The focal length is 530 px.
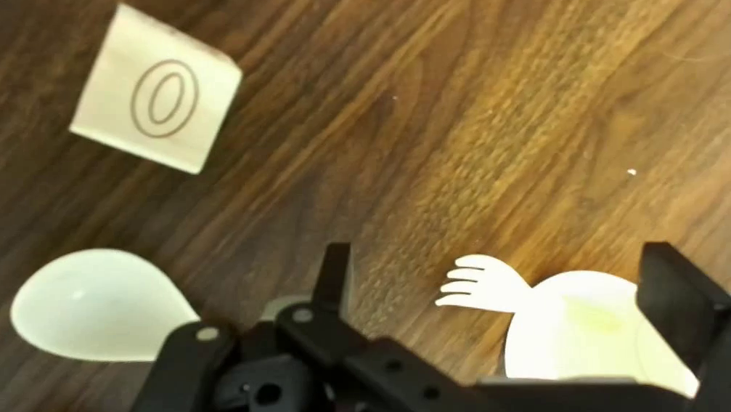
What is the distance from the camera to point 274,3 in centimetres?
16.7

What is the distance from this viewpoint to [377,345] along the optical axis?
0.098 metres

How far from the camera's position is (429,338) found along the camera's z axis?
25.4cm

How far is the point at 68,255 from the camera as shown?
0.545 ft

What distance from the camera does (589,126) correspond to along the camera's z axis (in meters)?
0.246

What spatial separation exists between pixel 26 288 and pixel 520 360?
22.5 cm

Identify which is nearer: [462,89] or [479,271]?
[462,89]

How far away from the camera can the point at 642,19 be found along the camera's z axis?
0.766 ft

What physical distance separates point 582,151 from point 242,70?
165 millimetres

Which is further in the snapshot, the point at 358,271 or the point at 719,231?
the point at 719,231

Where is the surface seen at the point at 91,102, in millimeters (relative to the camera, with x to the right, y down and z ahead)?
(-65, -25, 130)

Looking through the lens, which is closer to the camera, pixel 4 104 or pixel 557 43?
pixel 4 104

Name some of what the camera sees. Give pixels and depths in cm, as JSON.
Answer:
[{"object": "fork", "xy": [500, 291], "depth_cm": 26.2}, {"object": "spoon", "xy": [101, 307], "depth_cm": 17.1}, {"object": "pale block", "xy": [157, 91], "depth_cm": 13.4}]

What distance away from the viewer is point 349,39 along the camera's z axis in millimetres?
181

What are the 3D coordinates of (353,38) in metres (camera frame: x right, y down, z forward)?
(-0.004, -0.057, 0.182)

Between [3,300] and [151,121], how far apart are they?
8.0cm

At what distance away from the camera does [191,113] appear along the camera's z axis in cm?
13.9

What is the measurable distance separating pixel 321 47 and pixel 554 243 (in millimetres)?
160
